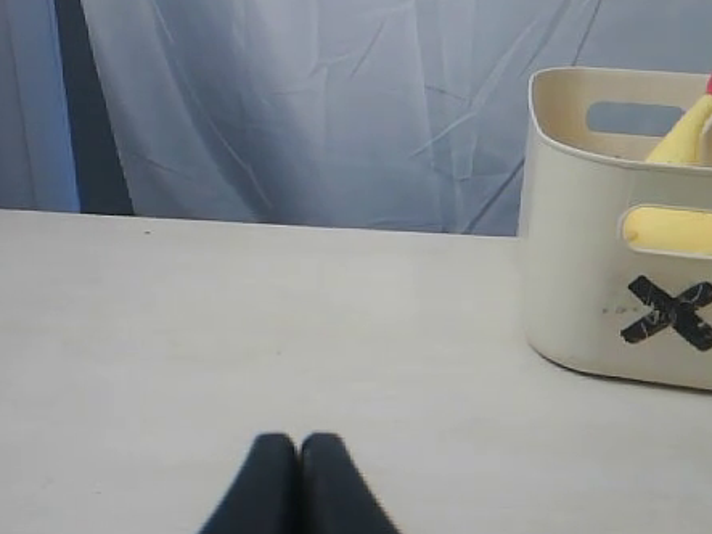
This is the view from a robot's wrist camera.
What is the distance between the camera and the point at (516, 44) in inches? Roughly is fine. 30
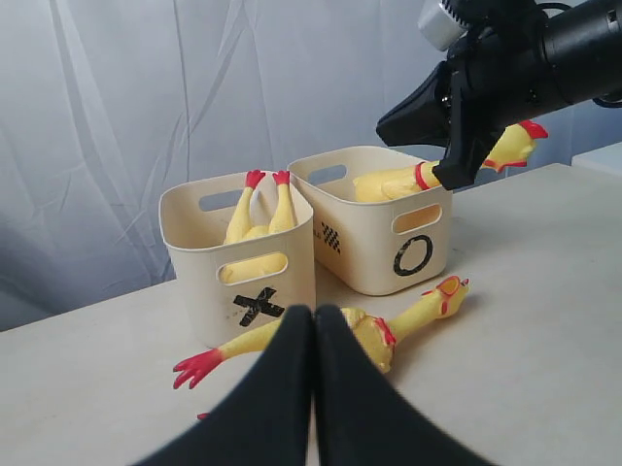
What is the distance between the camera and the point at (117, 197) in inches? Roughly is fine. 32
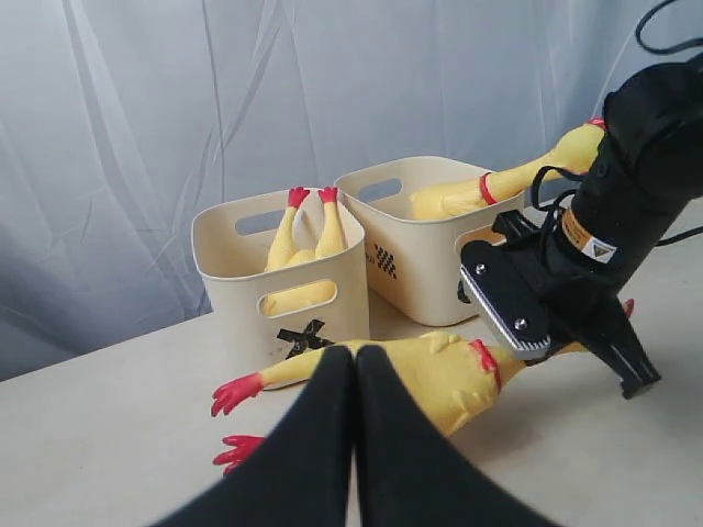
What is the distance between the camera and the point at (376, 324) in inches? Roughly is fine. 26
